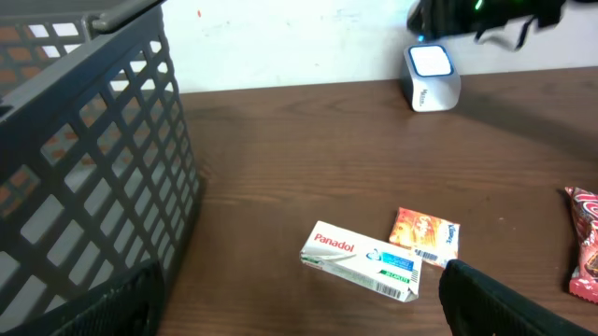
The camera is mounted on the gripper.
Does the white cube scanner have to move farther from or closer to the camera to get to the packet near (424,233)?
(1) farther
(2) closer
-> (2) closer
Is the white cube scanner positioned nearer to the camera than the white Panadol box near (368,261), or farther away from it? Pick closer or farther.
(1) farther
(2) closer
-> (1) farther
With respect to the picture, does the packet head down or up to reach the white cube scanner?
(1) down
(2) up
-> (2) up
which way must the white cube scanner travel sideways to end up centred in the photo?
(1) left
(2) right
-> (1) left
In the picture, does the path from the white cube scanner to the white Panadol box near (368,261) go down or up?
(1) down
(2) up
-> (1) down
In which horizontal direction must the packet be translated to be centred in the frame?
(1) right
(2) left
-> (2) left
